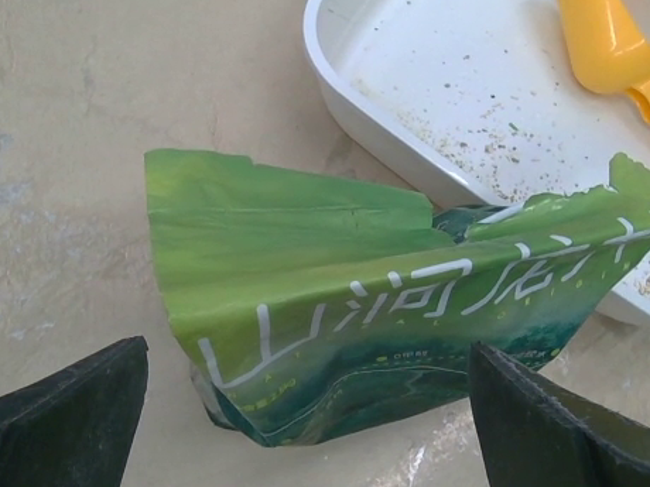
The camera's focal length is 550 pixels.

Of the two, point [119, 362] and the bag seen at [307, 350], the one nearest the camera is point [119, 362].
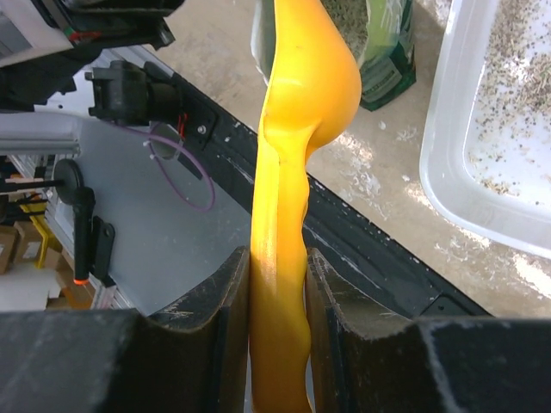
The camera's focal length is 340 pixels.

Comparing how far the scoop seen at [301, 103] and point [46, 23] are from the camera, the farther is point [46, 23].
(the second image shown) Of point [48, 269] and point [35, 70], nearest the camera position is point [35, 70].
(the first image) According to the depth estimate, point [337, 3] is 37.7 cm from the camera.
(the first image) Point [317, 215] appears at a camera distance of 23.3 cm.
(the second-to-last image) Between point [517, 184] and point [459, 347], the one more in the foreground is point [459, 347].
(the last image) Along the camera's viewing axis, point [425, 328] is 3.3 cm out.
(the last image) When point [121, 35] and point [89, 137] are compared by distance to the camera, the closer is point [121, 35].
